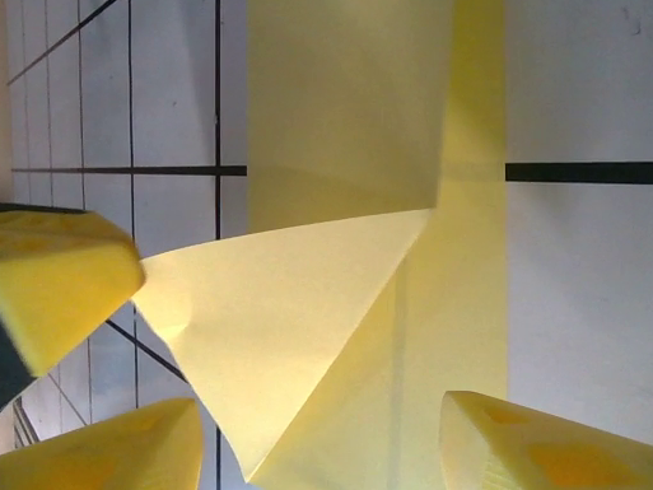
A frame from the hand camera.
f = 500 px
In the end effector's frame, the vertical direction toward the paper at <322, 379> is down.
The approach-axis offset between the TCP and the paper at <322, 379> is 6 centimeters.
